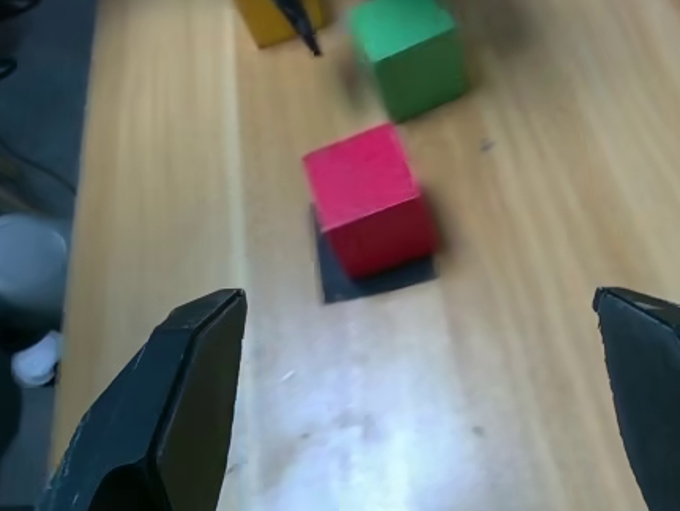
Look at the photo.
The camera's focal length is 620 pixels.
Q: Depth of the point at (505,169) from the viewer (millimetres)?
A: 270 mm.
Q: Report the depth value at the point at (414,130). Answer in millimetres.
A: Maybe 295 mm.
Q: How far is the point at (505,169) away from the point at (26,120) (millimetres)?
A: About 1817 mm.
